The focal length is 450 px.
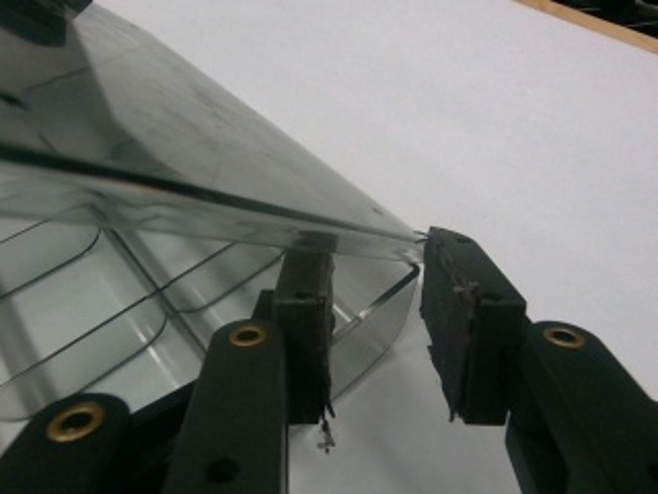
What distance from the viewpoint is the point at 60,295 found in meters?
0.181

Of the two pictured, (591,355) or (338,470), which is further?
(338,470)

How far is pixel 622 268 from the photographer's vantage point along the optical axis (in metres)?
0.189

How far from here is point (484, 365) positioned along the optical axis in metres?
0.076

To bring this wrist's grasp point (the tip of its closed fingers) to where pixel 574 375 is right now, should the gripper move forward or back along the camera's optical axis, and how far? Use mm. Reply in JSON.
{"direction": "back", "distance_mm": 50}

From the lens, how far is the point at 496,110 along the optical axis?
263 millimetres

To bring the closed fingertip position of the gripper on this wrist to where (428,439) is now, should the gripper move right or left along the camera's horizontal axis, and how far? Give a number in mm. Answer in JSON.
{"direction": "right", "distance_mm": 23}

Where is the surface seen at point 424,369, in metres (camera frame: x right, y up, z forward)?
(0.035, -0.044, 0.161)

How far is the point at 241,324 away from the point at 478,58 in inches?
11.38

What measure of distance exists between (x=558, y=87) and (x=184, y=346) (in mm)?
266

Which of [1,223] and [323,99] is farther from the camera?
[323,99]

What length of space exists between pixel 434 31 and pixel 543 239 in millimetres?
200

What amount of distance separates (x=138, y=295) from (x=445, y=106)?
0.198m

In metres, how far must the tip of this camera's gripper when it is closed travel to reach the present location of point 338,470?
0.070

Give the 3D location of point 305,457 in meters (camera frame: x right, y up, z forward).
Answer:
(-0.007, -0.067, 0.143)

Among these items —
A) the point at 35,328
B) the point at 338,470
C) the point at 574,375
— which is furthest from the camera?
the point at 35,328

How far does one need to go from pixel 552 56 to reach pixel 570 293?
0.655ft

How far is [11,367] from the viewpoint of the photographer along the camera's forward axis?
16.2cm

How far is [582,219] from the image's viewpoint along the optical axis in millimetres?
207

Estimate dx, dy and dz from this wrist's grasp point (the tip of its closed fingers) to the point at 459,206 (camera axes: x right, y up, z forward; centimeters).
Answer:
(5.2, 2.6, 10.1)

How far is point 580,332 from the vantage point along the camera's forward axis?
0.073 metres

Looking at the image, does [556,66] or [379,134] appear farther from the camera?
[556,66]

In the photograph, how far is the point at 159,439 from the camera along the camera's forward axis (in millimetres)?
66

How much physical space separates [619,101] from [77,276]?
12.21 inches

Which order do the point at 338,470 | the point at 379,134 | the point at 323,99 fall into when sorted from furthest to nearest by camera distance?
the point at 323,99 > the point at 379,134 > the point at 338,470

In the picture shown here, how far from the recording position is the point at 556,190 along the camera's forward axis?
0.718 feet

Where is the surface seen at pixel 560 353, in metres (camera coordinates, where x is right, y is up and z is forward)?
(0.035, -0.016, 0.068)
